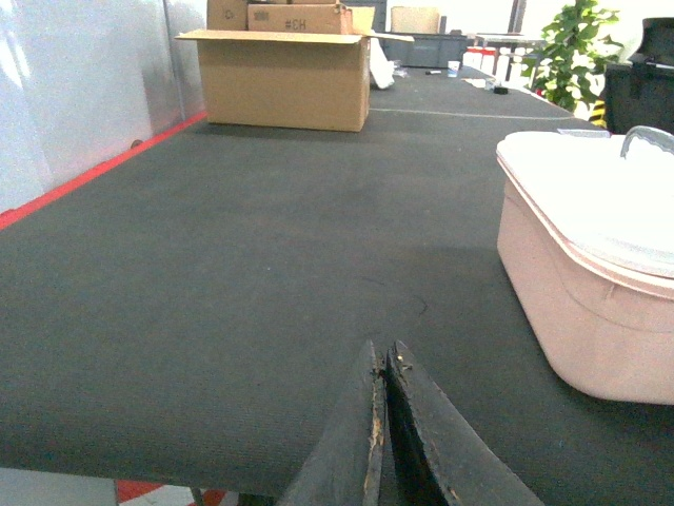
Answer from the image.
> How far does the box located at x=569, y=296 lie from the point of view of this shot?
Maybe 35.2 cm.
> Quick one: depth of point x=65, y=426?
Maybe 35.9 cm.
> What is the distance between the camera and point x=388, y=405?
Roughly 8.5 cm from the viewpoint.
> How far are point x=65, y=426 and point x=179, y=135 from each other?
Close to 94.5 cm.
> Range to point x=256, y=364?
I'd estimate 41.1 cm.
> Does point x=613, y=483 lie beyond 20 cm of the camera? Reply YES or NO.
YES.
